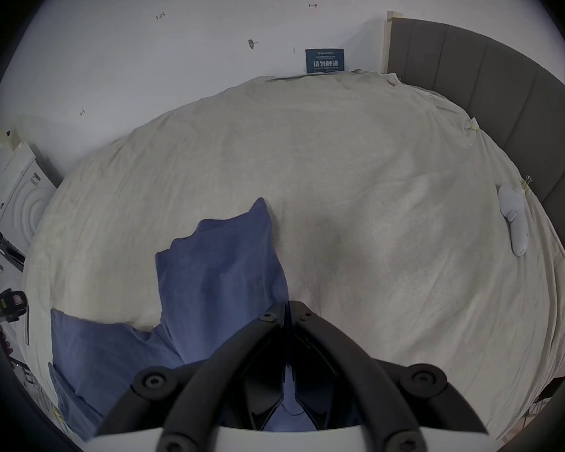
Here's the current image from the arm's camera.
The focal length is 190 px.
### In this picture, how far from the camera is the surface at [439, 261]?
About 16.0 centimetres.

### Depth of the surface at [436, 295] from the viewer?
About 14.5 centimetres.

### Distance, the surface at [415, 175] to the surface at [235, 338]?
About 28.6 centimetres.

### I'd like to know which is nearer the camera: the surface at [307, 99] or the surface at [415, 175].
The surface at [415, 175].

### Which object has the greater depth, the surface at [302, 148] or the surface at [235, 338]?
The surface at [302, 148].

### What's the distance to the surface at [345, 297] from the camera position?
About 16.4 centimetres.

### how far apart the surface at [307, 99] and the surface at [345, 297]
About 46.1 centimetres.

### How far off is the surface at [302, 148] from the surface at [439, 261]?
About 25.4 centimetres.

